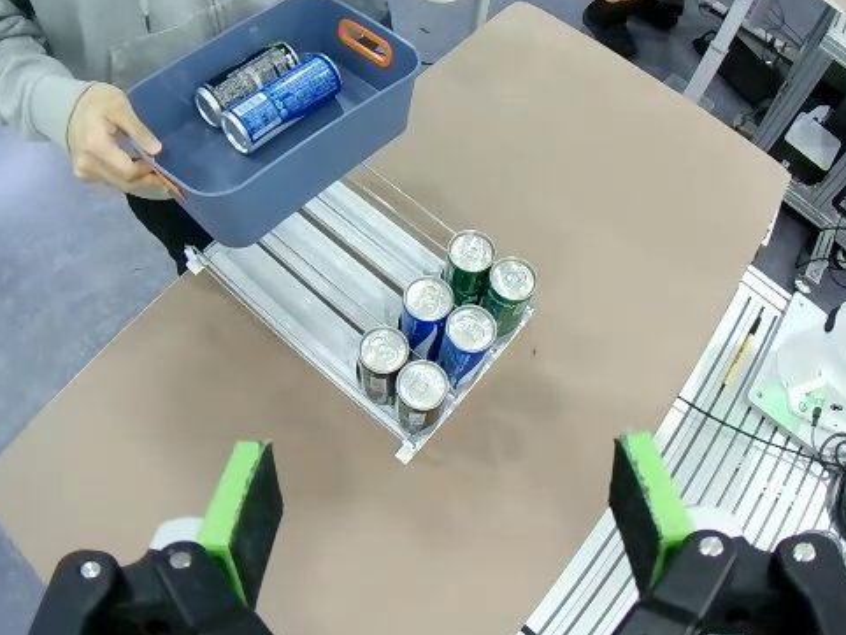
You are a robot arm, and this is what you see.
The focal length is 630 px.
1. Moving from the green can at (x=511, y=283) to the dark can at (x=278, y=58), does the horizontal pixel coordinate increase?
no
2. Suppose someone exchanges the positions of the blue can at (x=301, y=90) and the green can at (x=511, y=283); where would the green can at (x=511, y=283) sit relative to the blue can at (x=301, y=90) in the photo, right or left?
left
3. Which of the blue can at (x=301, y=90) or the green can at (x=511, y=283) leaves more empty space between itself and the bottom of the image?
the blue can
